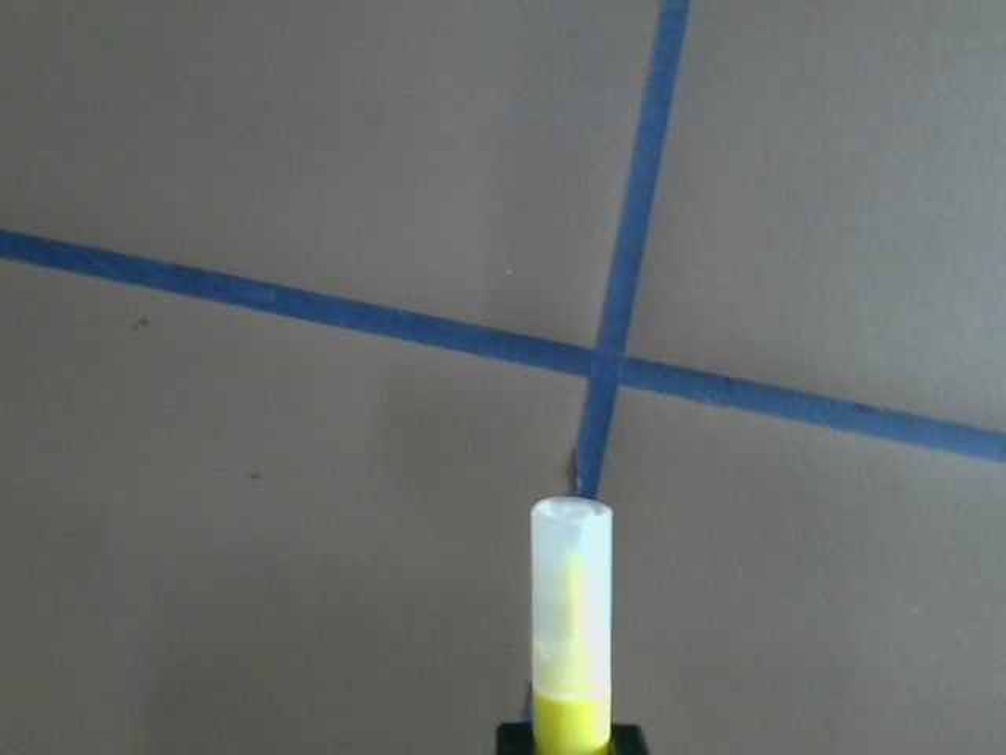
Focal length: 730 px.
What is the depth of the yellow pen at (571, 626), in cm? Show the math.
Actual size ~ 1.4 cm
Edges: (533, 626), (610, 626)
Size in pixels = 610 - 533 = 77 px
Depth = focal length * actual size / size in pixels = 730 * 1.4 / 77 = 13.3 cm
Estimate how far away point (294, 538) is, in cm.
24.4
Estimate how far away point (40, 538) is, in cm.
24.4
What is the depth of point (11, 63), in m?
0.26
